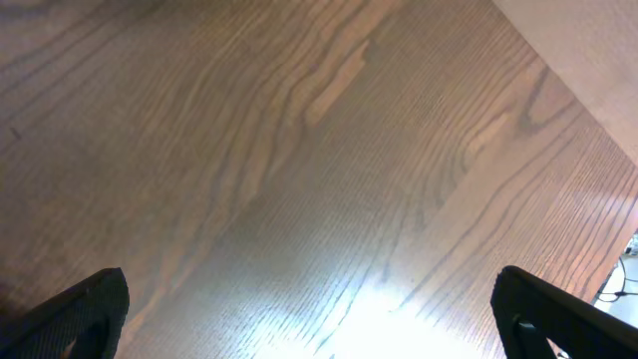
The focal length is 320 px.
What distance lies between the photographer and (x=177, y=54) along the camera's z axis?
323 millimetres

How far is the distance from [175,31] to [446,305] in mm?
434

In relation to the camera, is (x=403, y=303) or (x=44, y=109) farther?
(x=403, y=303)

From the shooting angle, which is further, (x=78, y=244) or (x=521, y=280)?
(x=78, y=244)

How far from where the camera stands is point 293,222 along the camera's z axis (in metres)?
0.352

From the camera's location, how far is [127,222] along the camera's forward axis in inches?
12.46

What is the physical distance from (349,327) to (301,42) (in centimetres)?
32.3

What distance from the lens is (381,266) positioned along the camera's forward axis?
37.5 centimetres

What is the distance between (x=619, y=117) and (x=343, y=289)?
42.1 centimetres

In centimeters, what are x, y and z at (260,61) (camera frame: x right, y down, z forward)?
(-5.9, -12.3, 34.1)

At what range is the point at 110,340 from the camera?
0.087 metres

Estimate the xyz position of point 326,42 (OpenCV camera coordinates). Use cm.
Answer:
(1.1, -15.0, 35.6)

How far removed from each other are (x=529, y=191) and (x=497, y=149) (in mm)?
74

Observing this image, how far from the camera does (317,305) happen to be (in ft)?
1.180

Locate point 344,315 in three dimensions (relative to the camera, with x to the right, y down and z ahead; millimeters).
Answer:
(32, 156, 367)

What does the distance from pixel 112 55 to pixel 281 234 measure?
244 mm

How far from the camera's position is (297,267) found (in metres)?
0.354

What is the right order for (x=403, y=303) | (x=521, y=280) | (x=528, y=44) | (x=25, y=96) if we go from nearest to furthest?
(x=521, y=280)
(x=25, y=96)
(x=403, y=303)
(x=528, y=44)

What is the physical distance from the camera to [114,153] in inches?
12.32

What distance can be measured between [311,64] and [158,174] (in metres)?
0.197

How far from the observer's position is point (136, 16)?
314mm

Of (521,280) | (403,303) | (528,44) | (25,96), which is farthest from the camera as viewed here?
(528,44)

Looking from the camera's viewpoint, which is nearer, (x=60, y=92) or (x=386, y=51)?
(x=60, y=92)
